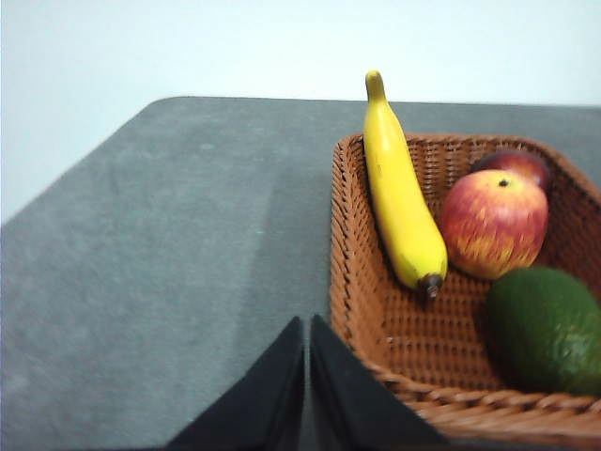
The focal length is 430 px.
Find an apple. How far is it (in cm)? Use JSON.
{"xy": [495, 225], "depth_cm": 27.7}
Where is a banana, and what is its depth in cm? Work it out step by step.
Position in the image: (403, 197)
Opposite edges: (371, 195), (417, 178)
Apparent span = √((417 − 371)² + (195 − 178)²) = 49 px
Physical span ≈ 3.9 cm
Distance = focal length × physical span / apparent span = 430 × 3.9 / 49 = 34.2 cm
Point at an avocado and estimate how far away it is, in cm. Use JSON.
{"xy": [545, 329], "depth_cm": 21.1}
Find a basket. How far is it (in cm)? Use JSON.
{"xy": [349, 283], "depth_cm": 22.6}
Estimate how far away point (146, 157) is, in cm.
51.0
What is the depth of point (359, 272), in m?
0.252
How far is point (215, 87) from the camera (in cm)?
74.0
